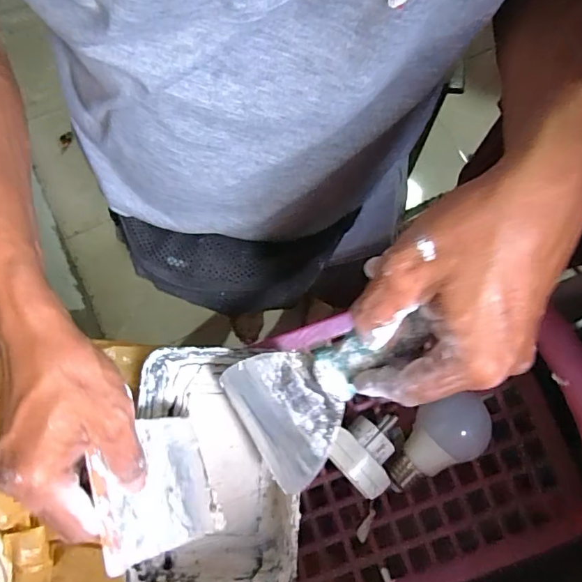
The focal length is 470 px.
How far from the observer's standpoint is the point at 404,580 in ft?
1.172

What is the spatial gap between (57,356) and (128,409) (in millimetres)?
46

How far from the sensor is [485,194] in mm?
184

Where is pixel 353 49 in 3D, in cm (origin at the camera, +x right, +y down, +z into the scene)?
(3.1, -11.8, 23.0)

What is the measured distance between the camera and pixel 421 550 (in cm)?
36.4

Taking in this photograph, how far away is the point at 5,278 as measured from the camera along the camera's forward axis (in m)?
0.253

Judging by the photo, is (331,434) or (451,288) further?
(331,434)

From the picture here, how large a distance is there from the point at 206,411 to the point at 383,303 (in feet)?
0.752

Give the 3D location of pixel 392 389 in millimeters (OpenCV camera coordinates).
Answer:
(48, 47, 227)

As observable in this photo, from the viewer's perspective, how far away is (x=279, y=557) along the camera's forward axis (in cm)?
36.4

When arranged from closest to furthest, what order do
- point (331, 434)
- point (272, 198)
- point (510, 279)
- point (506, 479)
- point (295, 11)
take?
point (510, 279), point (295, 11), point (331, 434), point (272, 198), point (506, 479)

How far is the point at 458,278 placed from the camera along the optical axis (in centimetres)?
18.3

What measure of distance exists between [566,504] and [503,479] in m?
0.046

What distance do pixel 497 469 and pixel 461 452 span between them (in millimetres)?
60

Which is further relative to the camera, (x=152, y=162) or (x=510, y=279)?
(x=152, y=162)

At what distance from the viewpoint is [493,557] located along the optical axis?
1.169 feet

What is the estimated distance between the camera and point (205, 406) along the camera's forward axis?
0.387 metres

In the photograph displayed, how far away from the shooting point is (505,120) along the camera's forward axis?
0.240 m

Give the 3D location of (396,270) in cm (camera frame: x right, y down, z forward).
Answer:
(4.4, -0.9, 19.6)

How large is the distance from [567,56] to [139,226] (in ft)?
1.062

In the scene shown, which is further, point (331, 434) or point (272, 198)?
point (272, 198)

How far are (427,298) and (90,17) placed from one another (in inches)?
8.64

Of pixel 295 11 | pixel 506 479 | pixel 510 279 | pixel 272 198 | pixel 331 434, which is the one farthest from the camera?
pixel 506 479
